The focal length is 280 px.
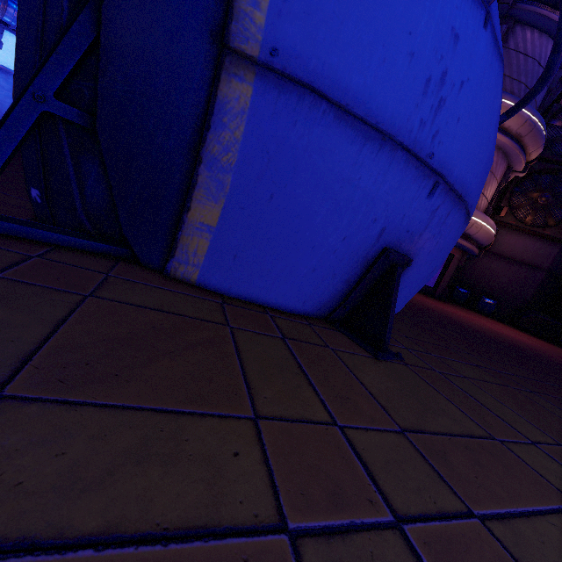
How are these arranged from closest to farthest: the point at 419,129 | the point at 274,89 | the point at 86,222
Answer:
the point at 274,89, the point at 419,129, the point at 86,222

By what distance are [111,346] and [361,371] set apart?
1.67 metres

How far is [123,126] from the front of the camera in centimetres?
203

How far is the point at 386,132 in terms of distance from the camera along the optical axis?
85.1 inches

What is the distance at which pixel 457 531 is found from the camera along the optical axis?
105cm

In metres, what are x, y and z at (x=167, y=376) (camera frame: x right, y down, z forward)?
(-0.51, 0.43, 1.27)

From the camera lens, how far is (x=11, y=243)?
6.48 feet

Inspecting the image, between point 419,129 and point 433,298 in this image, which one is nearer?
point 419,129

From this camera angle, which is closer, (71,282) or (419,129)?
(71,282)

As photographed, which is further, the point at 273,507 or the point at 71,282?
the point at 71,282

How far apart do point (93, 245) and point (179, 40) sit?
1.64 m

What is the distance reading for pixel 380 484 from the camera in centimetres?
113

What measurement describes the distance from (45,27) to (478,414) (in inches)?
171

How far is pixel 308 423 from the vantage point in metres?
1.32

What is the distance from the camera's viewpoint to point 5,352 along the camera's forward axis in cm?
105

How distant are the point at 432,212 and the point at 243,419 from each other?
2604 millimetres

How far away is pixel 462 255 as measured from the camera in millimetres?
15422

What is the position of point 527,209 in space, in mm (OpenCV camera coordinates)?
(15860, -4608, 18094)

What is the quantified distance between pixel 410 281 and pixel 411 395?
163 centimetres

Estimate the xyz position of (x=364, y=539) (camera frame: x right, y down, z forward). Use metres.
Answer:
(0.26, 0.81, 0.88)

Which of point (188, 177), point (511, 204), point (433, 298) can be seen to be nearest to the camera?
point (188, 177)

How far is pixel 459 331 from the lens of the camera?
252 inches

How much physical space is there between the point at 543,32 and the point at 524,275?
43.2 feet
